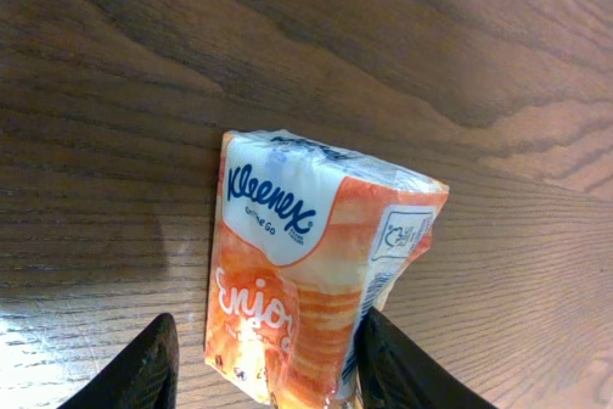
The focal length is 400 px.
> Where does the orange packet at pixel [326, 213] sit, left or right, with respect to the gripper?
The answer is right.
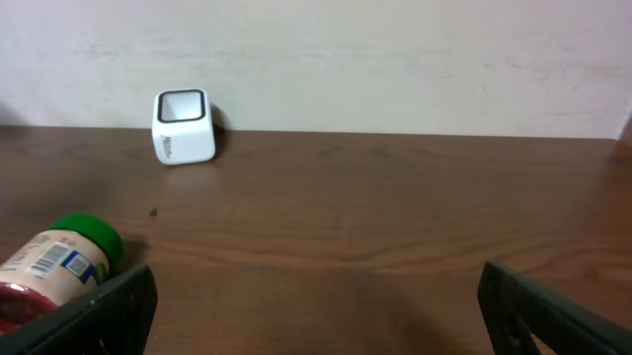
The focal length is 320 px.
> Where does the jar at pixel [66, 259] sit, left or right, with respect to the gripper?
The answer is left.
